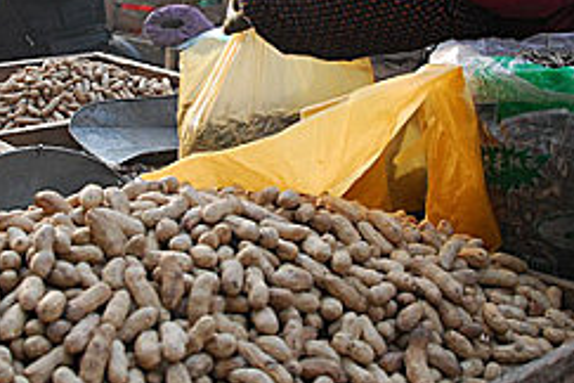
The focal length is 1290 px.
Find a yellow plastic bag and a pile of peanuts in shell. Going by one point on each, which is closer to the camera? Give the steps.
Yellow plastic bag: at (372, 152), depth ≈ 143.8 cm
Pile of peanuts in shell: at (50, 93), depth ≈ 235.4 cm
Compare the depths: 143.8 < 235.4
Closer: yellow plastic bag
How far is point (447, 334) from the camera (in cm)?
125.1
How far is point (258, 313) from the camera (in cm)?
122.1
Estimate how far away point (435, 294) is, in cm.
126.6
